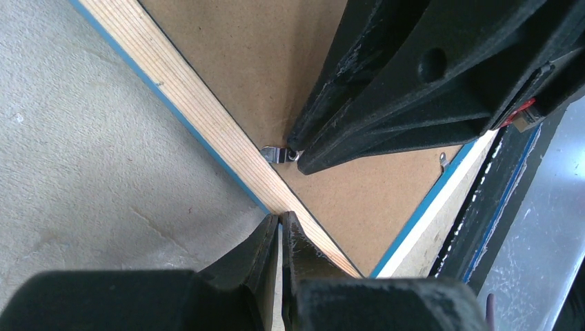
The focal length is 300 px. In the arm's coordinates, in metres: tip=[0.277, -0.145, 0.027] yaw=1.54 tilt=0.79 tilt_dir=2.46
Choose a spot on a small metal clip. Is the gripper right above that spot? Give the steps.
Small metal clip: at (276, 154)
Going straight down, the gripper lands at: (265, 207)
Gap right in the image ≈ 0.000 m
Gap up in the image ≈ 0.031 m
Image right, in the arm's axes = (cos(yaw), sin(yaw)) = (cos(1.54), sin(1.54)) = (0.031, 1.000)
Image up, in the arm's axes = (-sin(yaw), cos(yaw)) = (-1.000, 0.031)
Move = gap right · image right + gap up · image up = 0.000 · (0.031, 1.000) + 0.031 · (-1.000, 0.031) = (-0.031, 0.001) m
Target = tip + move = (0.277, -0.145) + (-0.031, 0.001) = (0.246, -0.144) m
Length of the move = √((-0.031)² + 0.001²) = 0.031 m
Lined up (within 0.02 m)? 0.031 ≥ 0.02, so no
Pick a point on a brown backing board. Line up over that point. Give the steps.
Brown backing board: at (252, 43)
Going straight down, the gripper lands at: (265, 207)
Gap right in the image ≈ -0.010 m
Gap up in the image ≈ 0.083 m
Image right, in the arm's axes = (cos(yaw), sin(yaw)) = (cos(1.54), sin(1.54)) = (0.031, 1.000)
Image up, in the arm's axes = (-sin(yaw), cos(yaw)) = (-1.000, 0.031)
Move = gap right · image right + gap up · image up = -0.010 · (0.031, 1.000) + 0.083 · (-1.000, 0.031) = (-0.083, -0.007) m
Target = tip + move = (0.277, -0.145) + (-0.083, -0.007) = (0.194, -0.152) m
Length of the move = √((-0.083)² + (-0.007)²) = 0.083 m
Already lined up (within 0.02 m)? 0.083 ≥ 0.02, so no
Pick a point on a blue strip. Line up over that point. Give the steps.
Blue strip: at (86, 14)
Going straight down, the gripper lands at: (265, 207)
Gap right in the image ≈ -0.071 m
Gap up in the image ≈ 0.086 m
Image right, in the arm's axes = (cos(yaw), sin(yaw)) = (cos(1.54), sin(1.54)) = (0.031, 1.000)
Image up, in the arm's axes = (-sin(yaw), cos(yaw)) = (-1.000, 0.031)
Move = gap right · image right + gap up · image up = -0.071 · (0.031, 1.000) + 0.086 · (-1.000, 0.031) = (-0.088, -0.068) m
Target = tip + move = (0.277, -0.145) + (-0.088, -0.068) = (0.189, -0.213) m
Length of the move = √((-0.088)² + (-0.068)²) = 0.111 m
Already lined up (within 0.02 m)? 0.111 ≥ 0.02, so no
